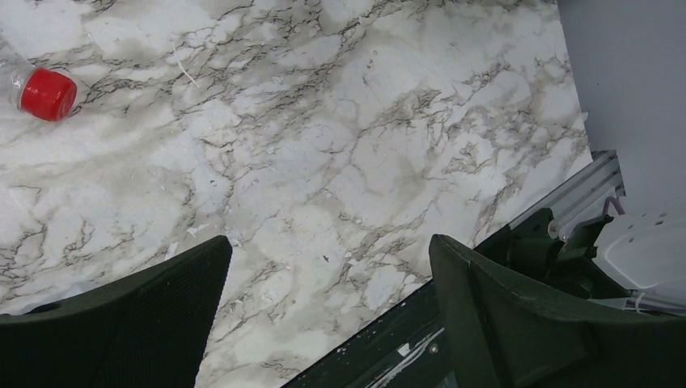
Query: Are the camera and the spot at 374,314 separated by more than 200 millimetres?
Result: Yes.
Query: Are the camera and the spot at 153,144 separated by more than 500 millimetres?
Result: No.
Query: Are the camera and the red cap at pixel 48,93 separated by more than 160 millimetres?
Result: Yes.
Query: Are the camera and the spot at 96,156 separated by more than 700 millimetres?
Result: No.
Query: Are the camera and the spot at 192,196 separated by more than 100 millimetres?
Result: Yes.
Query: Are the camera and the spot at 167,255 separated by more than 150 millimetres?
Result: Yes.
